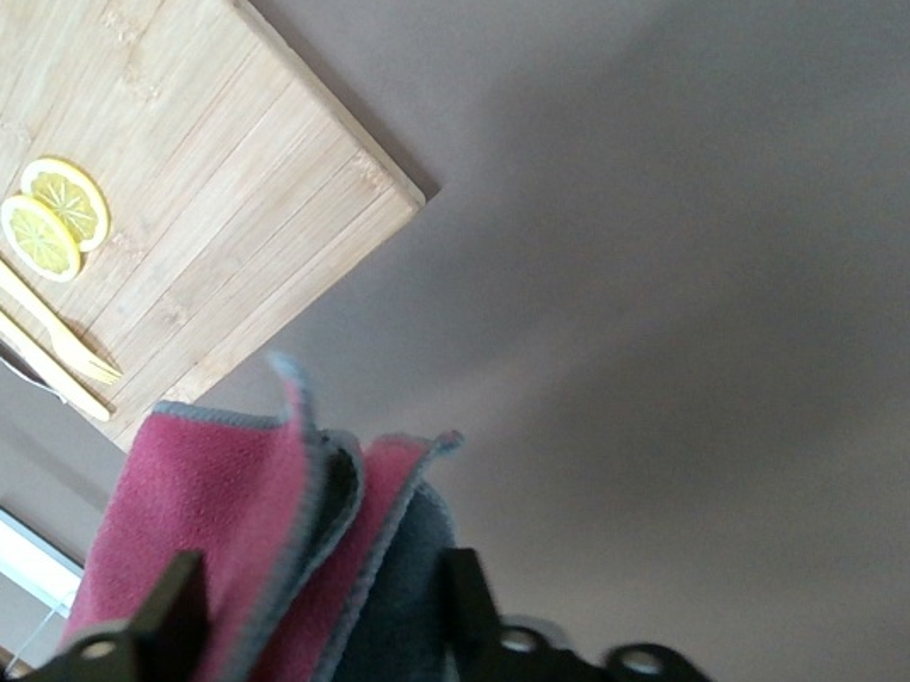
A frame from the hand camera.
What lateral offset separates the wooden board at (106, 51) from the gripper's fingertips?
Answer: Compared with the fingertips, the wooden board at (106, 51) sits off to the side by 11.8cm to the left.
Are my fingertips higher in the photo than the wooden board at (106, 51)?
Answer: No.
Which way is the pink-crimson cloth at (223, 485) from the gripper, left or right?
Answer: To center on the pink-crimson cloth at (223, 485), the arm must translate left.
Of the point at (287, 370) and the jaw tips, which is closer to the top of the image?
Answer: The point at (287, 370) is nearer the top of the image than the jaw tips.
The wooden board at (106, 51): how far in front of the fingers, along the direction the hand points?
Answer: Along the tool axis, the wooden board at (106, 51) sits beyond the tool tip by 18.3cm.
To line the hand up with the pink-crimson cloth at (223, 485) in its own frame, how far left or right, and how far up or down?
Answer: Aligning the claw with the pink-crimson cloth at (223, 485) in the tool frame takes 2.6cm to the left and 2.1cm up.
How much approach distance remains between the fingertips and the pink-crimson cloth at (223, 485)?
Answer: The axial distance from the jaws to the pink-crimson cloth at (223, 485) is 0.6cm.
